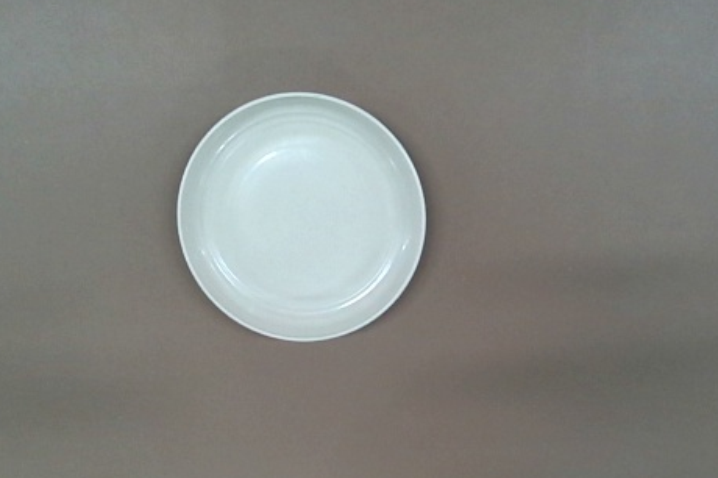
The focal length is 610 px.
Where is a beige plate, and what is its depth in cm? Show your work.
Pixel: (303, 216)
Edge pixels: (301, 92), (301, 341)
Span in the image = 341 - 92 = 249 px
Actual span ≈ 20.0 cm
Depth = focal length × actual span / span in the image = 610 × 20.0 / 249 = 49.0 cm
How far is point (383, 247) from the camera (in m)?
0.509
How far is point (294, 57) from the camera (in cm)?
46.9
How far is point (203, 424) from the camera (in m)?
0.562
